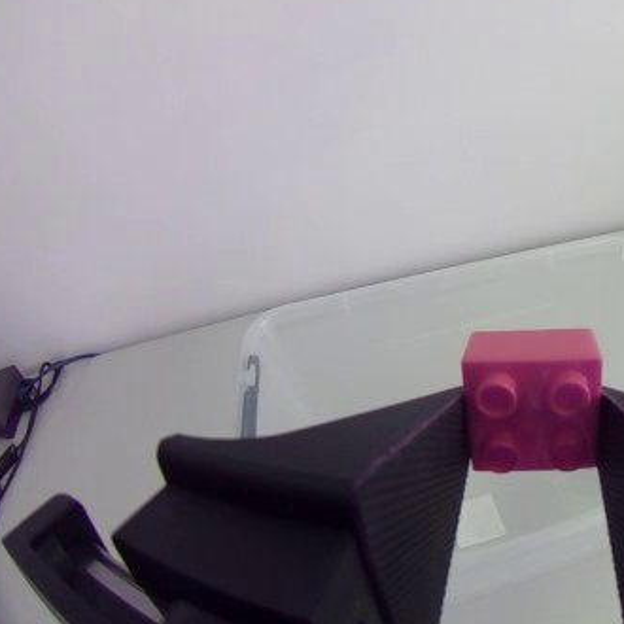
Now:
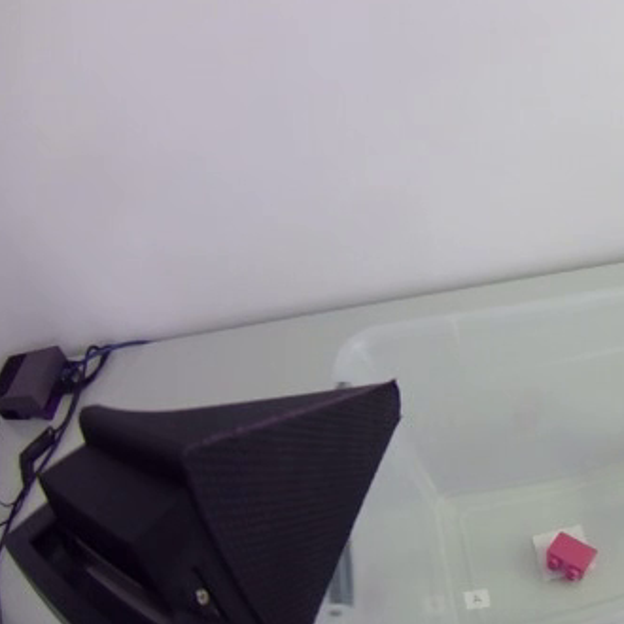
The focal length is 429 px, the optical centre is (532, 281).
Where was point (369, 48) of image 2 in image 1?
[282, 59]
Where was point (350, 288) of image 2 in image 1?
[276, 288]
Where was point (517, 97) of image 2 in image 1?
[419, 96]
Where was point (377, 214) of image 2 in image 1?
[295, 215]
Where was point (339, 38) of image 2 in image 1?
[255, 51]
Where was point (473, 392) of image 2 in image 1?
[370, 364]
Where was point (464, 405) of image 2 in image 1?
[364, 378]
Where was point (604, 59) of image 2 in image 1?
[501, 55]
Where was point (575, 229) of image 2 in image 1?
[485, 219]
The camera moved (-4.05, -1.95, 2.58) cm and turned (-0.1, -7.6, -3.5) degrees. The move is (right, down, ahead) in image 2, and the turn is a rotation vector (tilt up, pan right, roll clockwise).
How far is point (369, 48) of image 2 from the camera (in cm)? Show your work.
Same point in image 1: (282, 59)
Lens distortion: too large to triangulate
Depth by eye ≈ 36.5 cm
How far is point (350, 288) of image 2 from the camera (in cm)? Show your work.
Same point in image 1: (276, 288)
Lens distortion: too large to triangulate
Depth by eye ≈ 52.7 cm
